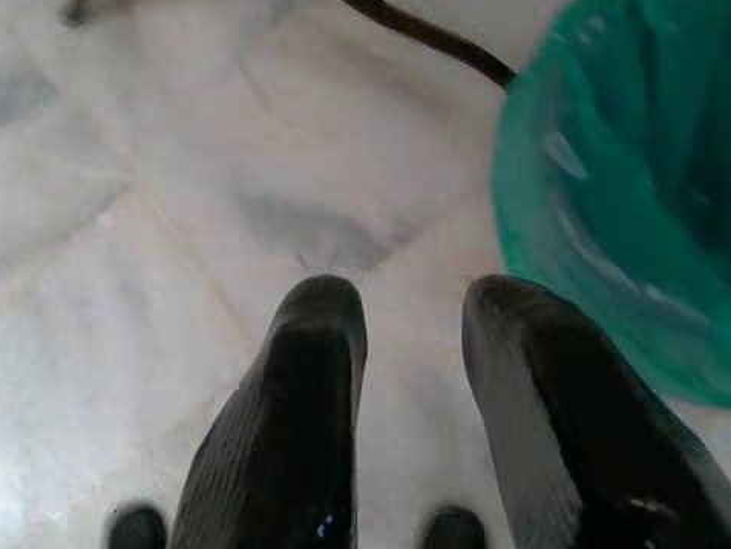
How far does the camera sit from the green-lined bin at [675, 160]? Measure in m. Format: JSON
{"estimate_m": 0.488}
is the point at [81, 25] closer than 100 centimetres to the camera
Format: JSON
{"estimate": true}
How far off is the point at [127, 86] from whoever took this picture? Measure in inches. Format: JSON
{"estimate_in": 30.6}
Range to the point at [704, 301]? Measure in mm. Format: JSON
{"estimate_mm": 374}
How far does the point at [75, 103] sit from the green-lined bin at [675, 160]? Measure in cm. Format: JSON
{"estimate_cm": 69.8}
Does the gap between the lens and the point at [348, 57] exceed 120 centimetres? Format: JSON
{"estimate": false}
